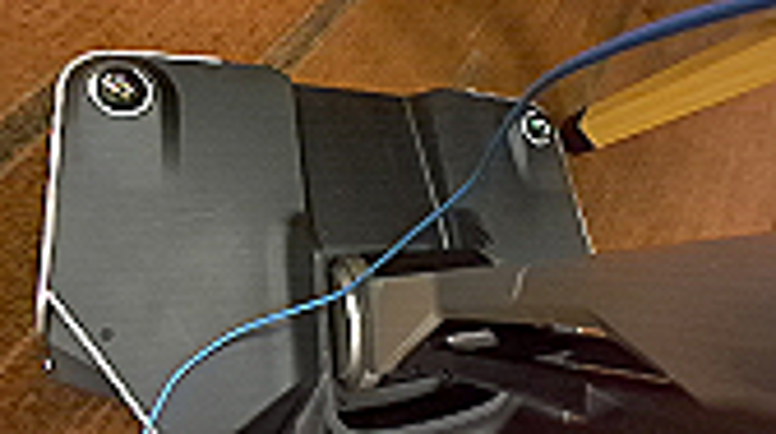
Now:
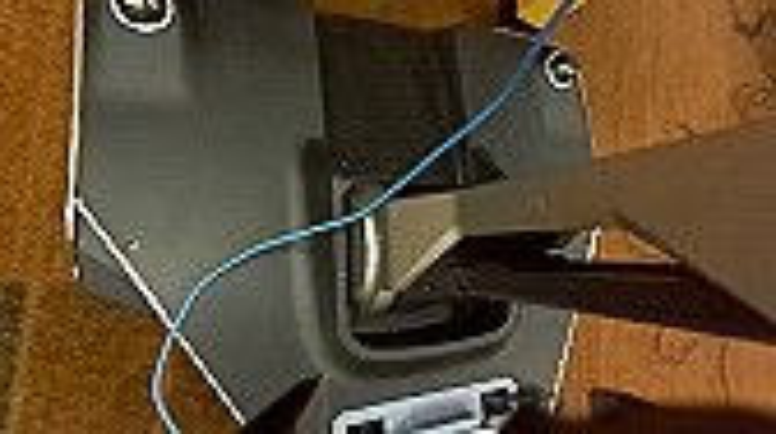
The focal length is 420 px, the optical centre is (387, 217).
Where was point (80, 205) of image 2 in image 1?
[52, 298]
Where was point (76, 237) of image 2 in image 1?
[47, 330]
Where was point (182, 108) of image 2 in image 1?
[160, 190]
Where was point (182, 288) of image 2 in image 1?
[158, 378]
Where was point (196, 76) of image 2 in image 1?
[175, 157]
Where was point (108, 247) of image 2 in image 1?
[80, 339]
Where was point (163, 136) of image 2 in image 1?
[141, 219]
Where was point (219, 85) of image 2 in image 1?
[198, 164]
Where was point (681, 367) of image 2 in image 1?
hidden
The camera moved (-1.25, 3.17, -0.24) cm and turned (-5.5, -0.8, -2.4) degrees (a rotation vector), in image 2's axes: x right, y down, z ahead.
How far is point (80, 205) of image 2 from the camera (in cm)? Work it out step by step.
In image 1: (52, 298)
Lens distortion: small
Without the rotation = (52, 298) rotated by (5.5, 0.8, 2.4) degrees = (63, 243)
Shift in y = 243 - 205 = 38 px
Pixels from centre = 243 - 217 = 26 px
Depth = (focal length * move down - pixels from centre * move ahead) / shift = (420 * 3.17 - 26 * (-0.24)) / 38 = (1331.4 - (-6.24)) / 38 = 1337.64 / 38 = 35.2 cm
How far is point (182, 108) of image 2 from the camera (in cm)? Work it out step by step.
In image 1: (160, 190)
Lens distortion: small
Without the rotation = (160, 190) rotated by (5.5, 0.8, 2.4) degrees = (167, 140)
Shift in y = 140 - 108 = 32 px
Pixels from centre = 140 - 217 = -77 px
Depth = (focal length * move down - pixels from centre * move ahead) / shift = (420 * 3.17 - (-77) * (-0.24)) / 32 = (1331.4 - 18.48) / 32 = 1312.92 / 32 = 41.0 cm
